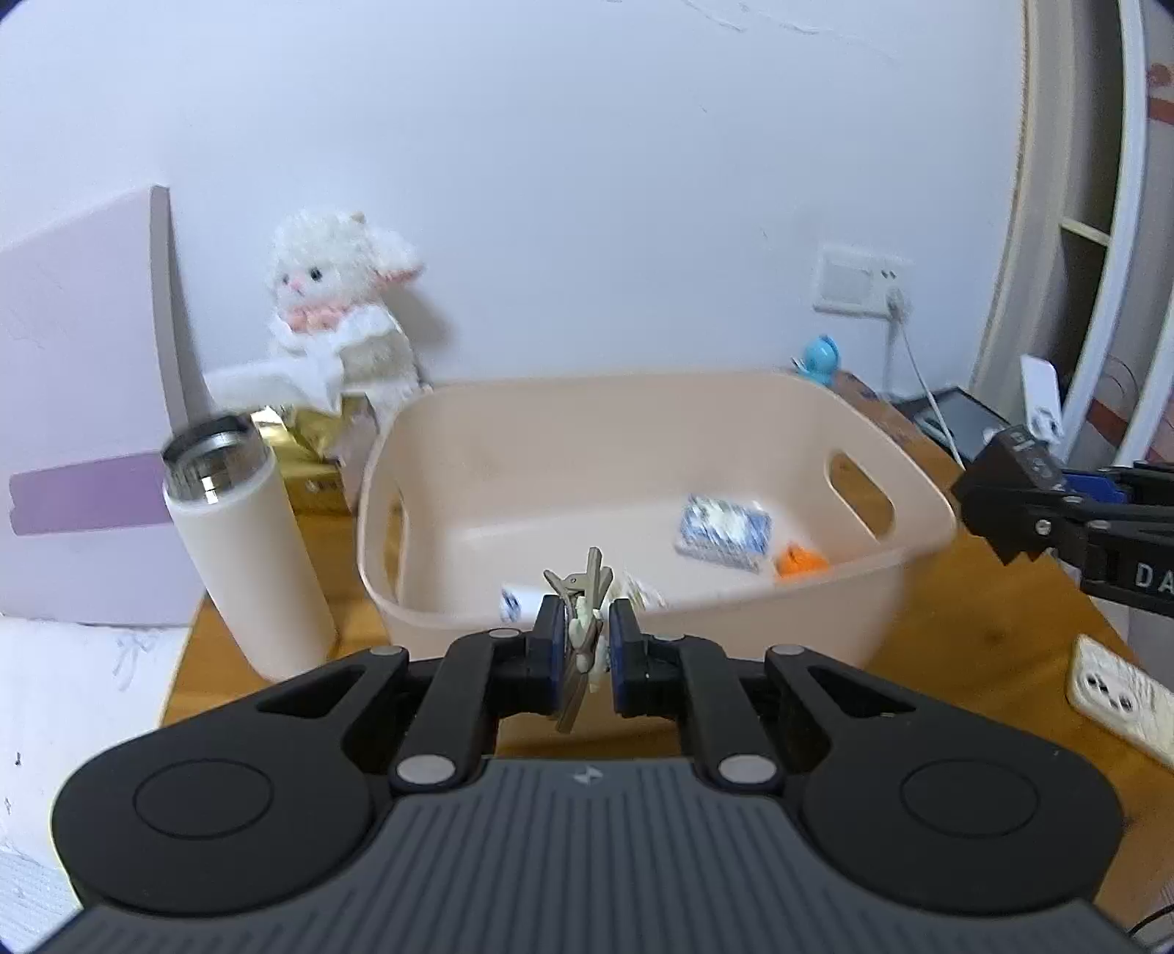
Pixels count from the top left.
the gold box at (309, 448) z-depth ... 40 centimeters
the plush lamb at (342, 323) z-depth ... 44 centimeters
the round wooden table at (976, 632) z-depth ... 32 centimeters
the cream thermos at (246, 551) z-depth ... 23 centimeters
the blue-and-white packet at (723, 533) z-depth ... 37 centimeters
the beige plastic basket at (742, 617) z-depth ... 21 centimeters
